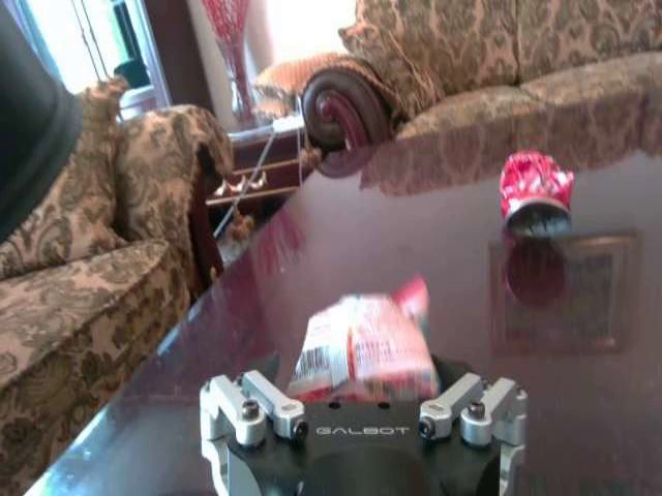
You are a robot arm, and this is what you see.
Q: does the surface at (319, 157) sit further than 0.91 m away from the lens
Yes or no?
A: yes
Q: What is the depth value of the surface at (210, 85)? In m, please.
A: The z-distance from the camera to the surface at (210, 85) is 2.425 m.
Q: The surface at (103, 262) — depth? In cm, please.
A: The distance from the camera to the surface at (103, 262) is 76.1 cm.
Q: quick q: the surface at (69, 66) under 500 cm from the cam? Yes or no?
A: yes
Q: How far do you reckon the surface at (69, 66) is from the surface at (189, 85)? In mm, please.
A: The Euclidean distance from the surface at (69, 66) to the surface at (189, 85) measures 740 mm.
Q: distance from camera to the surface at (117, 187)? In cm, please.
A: The distance from the camera to the surface at (117, 187) is 91.5 cm.
